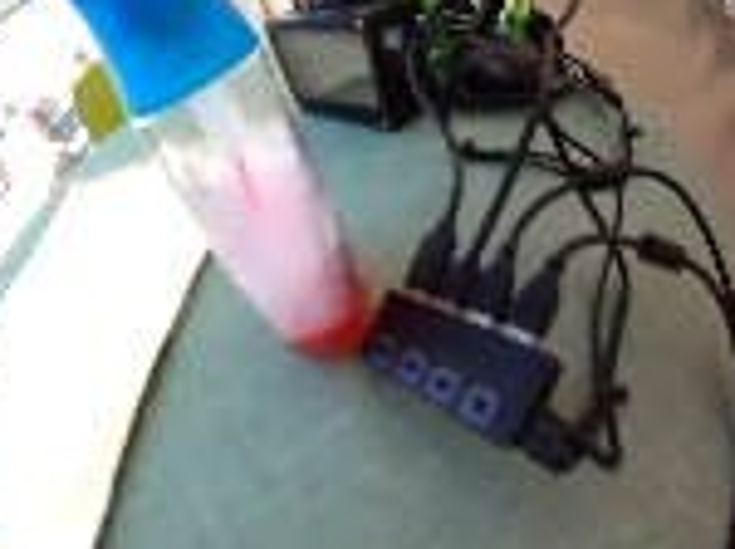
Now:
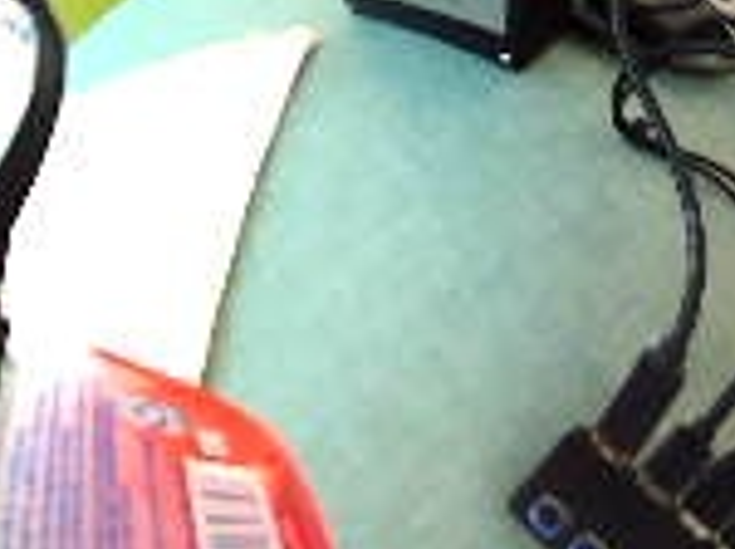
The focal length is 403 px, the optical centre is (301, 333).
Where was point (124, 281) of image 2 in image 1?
[132, 268]
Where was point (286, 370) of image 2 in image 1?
[228, 302]
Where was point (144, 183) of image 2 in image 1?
[152, 213]
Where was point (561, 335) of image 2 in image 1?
[400, 262]
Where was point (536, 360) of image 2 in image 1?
[382, 276]
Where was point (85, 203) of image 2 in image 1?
[109, 228]
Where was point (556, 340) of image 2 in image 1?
[396, 265]
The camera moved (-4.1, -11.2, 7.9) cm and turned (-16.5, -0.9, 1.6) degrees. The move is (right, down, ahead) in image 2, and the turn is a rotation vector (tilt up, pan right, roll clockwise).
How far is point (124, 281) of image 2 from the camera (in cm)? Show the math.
Match in image 1: (132, 268)
Lens distortion: too large to triangulate
Depth ≈ 22.0 cm
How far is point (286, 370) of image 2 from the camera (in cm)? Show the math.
Match in image 1: (228, 302)
Lens distortion: small
Corrected for the turn = (228, 302) rotated by (16.5, 0.9, -1.6) degrees = (227, 182)
Disparity in y = 182 - 370 = -188 px
Pixels from centre = 182 - 333 = -151 px
Depth = (focal length · move down - pixels from centre · move ahead) / disparity = (403 · (-11.2) - (-151) · 7.9) / (-188) = (-4513.6 - (-1192.9)) / (-188) = -3320.7 / (-188) = 17.7 cm
